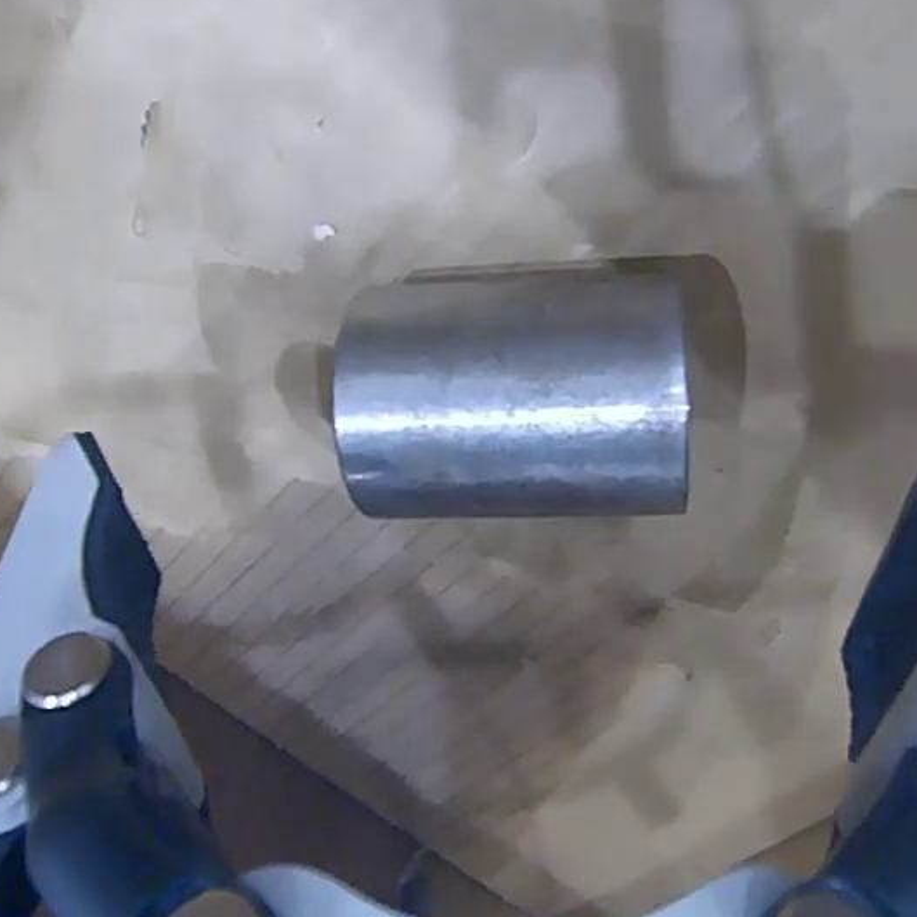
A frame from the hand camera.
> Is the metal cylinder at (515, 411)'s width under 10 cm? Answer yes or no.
Yes.
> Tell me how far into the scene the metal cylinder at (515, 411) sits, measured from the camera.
The depth is 128 mm.
